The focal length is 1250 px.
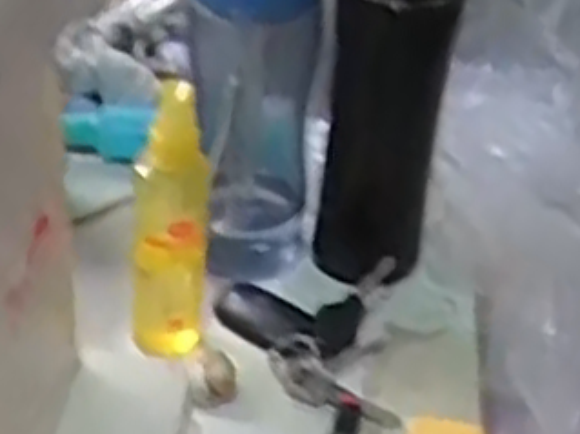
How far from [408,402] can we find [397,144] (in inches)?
5.57

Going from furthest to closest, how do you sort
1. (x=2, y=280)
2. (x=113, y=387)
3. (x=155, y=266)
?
(x=155, y=266) > (x=113, y=387) > (x=2, y=280)

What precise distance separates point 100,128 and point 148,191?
21.3 cm

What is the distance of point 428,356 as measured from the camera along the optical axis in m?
0.69

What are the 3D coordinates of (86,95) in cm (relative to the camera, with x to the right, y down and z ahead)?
(-13.8, -8.3, 84.3)

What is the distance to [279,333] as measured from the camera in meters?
0.68

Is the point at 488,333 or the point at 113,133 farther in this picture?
the point at 113,133

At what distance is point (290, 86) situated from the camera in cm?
71.0

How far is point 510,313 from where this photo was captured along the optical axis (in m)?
0.69

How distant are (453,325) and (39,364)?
28.2 centimetres

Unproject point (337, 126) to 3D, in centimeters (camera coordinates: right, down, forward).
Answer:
(2.6, -5.1, 70.7)

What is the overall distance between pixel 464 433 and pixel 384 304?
0.371 feet

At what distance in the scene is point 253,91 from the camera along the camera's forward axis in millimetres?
729

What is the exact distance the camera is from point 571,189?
2.376ft

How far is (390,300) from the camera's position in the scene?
72.9 centimetres

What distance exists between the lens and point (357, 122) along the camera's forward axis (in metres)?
0.69

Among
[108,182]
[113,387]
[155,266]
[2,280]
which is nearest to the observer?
[2,280]

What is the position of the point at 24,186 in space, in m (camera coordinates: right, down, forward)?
(-0.100, -0.012, 0.464)

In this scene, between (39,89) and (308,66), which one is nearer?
(39,89)

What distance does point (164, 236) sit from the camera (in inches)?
24.76

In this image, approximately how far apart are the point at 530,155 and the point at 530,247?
0.05 m

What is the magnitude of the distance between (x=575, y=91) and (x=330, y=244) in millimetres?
163

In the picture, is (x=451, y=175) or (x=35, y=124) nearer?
(x=35, y=124)
